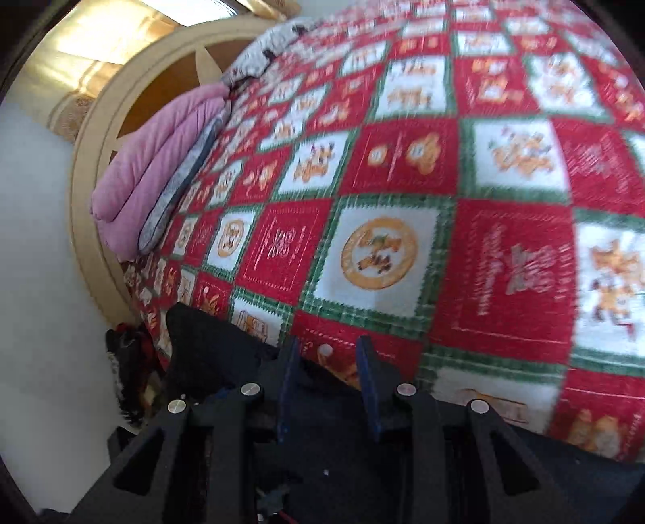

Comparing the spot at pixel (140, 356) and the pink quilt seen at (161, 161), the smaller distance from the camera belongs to the pink quilt seen at (161, 161).
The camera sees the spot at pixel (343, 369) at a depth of 5.8 inches.
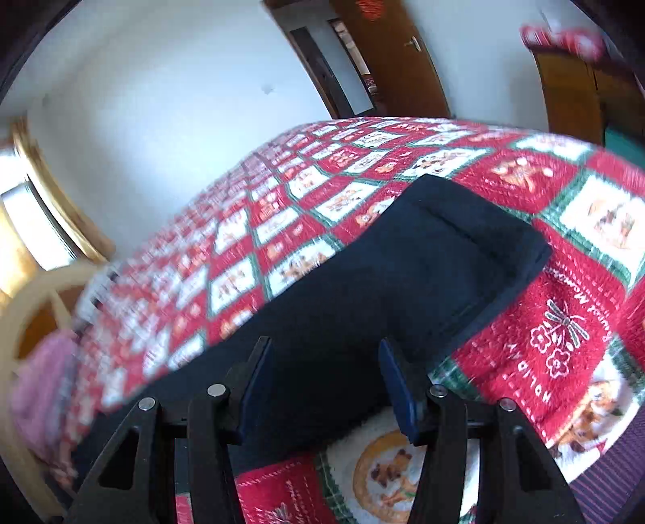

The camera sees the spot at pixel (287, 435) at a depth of 4.8 inches.
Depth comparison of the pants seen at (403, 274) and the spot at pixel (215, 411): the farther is the pants seen at (403, 274).
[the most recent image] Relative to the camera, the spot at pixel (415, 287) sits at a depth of 4.9 inches.
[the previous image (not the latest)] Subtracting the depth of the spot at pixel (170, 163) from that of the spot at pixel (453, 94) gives -13.1 inches.
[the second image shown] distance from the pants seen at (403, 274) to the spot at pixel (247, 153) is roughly 95.9 inches
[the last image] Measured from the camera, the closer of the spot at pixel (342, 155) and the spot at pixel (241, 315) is the spot at pixel (241, 315).
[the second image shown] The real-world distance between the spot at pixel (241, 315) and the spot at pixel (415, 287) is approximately 7.7 inches.
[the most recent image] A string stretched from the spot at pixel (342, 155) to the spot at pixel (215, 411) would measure 21.7 inches.
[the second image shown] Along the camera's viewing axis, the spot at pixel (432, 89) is 64.7 inches out.
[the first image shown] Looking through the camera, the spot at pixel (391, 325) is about 5.5 inches away.
